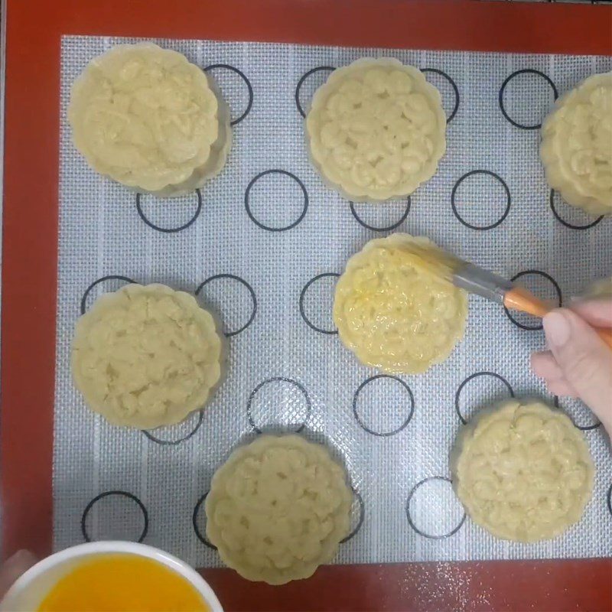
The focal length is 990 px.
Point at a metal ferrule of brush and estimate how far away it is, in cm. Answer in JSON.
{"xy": [481, 282], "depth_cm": 43.7}
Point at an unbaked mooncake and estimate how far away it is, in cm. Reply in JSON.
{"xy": [149, 119], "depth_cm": 45.4}
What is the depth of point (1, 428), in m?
0.461
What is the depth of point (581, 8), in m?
0.487
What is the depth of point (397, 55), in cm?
48.5
